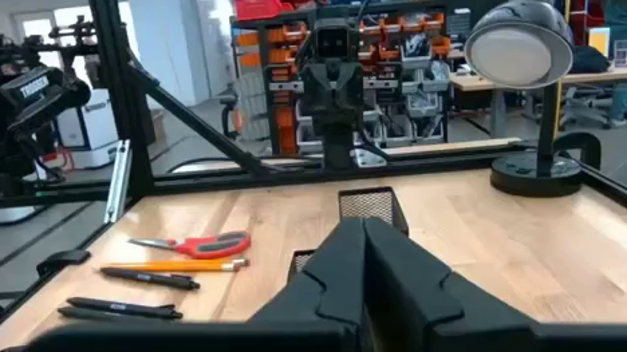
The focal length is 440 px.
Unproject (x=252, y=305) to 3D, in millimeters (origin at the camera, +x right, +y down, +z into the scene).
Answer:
(-60, 128, 432)

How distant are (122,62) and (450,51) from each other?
1902mm

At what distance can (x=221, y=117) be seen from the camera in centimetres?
398.9

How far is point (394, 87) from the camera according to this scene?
87.21 inches

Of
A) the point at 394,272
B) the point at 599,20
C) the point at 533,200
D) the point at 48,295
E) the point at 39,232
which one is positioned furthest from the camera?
the point at 599,20

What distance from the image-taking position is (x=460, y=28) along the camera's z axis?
12.691ft

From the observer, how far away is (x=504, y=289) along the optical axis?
41.4 centimetres

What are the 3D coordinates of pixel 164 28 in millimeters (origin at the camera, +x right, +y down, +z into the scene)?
(-1645, -1624, 4722)

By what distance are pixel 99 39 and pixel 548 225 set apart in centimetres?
71.0

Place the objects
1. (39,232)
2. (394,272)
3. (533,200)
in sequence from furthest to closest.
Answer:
1. (39,232)
2. (533,200)
3. (394,272)

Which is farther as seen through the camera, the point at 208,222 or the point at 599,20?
the point at 599,20

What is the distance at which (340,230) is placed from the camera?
9.5 centimetres

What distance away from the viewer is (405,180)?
73.0 centimetres

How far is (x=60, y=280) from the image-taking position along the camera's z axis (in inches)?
20.37

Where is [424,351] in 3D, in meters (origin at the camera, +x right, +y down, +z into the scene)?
(0.015, 0.024, 0.060)

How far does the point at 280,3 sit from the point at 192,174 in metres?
2.027

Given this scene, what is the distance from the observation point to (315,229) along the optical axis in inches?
22.96

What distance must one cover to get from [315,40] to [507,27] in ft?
0.800

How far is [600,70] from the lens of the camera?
7.334ft

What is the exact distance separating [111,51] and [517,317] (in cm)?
76.0

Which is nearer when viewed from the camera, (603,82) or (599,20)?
(603,82)

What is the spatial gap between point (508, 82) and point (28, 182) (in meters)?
0.816

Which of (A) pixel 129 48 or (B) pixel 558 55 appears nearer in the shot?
(B) pixel 558 55
